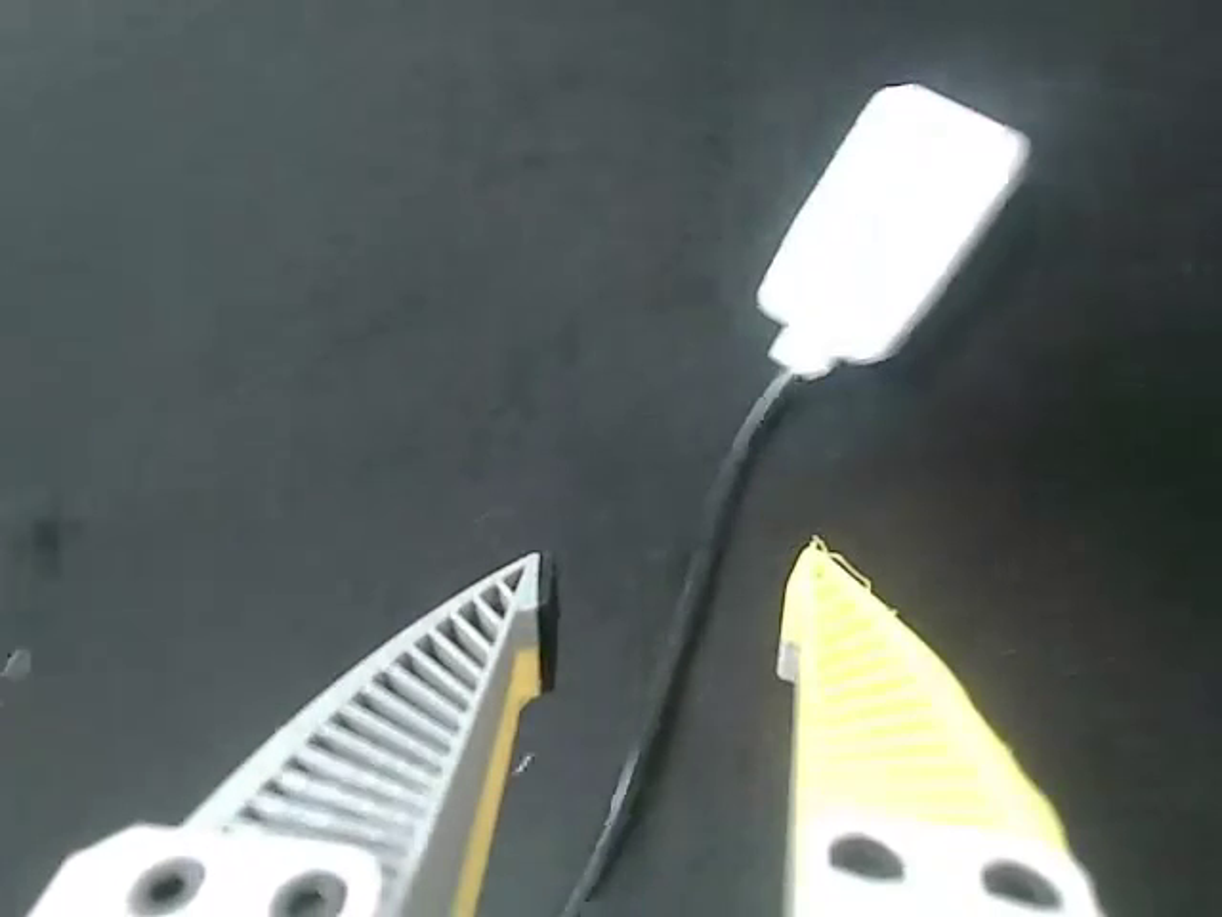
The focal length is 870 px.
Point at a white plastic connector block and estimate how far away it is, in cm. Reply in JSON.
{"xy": [923, 172], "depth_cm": 17.8}
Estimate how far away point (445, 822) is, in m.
0.085
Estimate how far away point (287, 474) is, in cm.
25.9
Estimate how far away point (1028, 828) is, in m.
0.079
